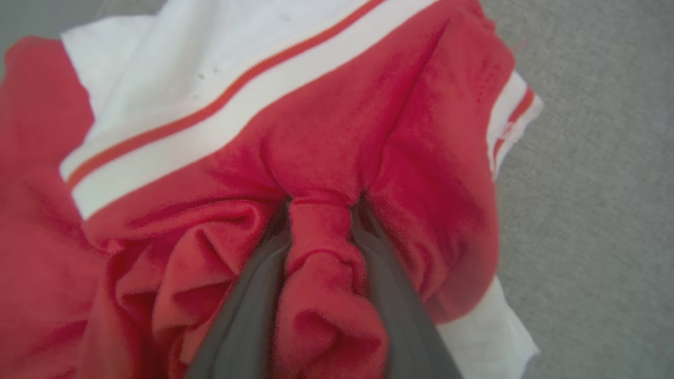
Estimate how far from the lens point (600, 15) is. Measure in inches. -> It's roughly 4.3 inches from the lens.
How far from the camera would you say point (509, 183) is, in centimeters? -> 10.5 centimeters.
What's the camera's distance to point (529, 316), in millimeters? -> Roughly 104 millimeters from the viewpoint.
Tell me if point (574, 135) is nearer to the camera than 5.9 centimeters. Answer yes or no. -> no
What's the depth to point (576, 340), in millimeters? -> Estimated at 103 millimeters.
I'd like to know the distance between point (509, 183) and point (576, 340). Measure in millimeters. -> About 75 millimeters apart.
